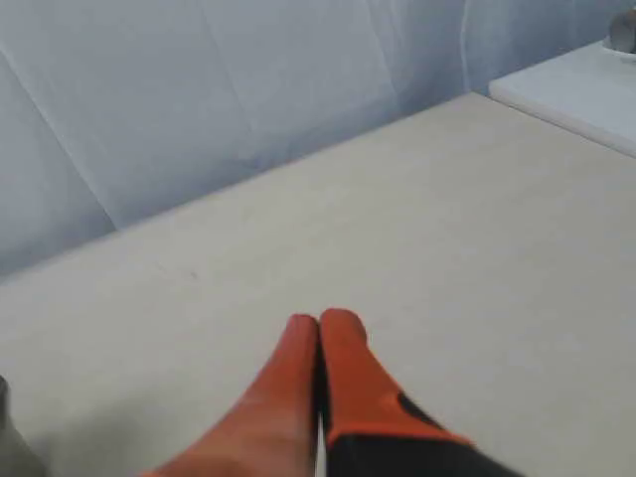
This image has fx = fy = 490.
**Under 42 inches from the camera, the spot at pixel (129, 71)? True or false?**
true

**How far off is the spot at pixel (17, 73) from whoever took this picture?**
24.5 inches

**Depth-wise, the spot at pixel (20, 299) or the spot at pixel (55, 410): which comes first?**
the spot at pixel (55, 410)

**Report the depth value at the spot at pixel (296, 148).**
30.3 inches

